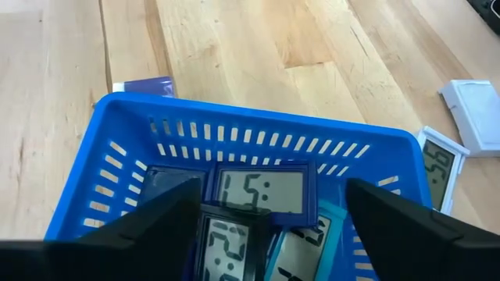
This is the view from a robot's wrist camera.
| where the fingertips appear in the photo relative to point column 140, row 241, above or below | above |
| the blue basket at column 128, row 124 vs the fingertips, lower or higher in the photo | higher |
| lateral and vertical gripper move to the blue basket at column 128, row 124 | 7.1 cm left, 2.1 cm up |
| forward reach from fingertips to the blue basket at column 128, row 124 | 2.3 cm |
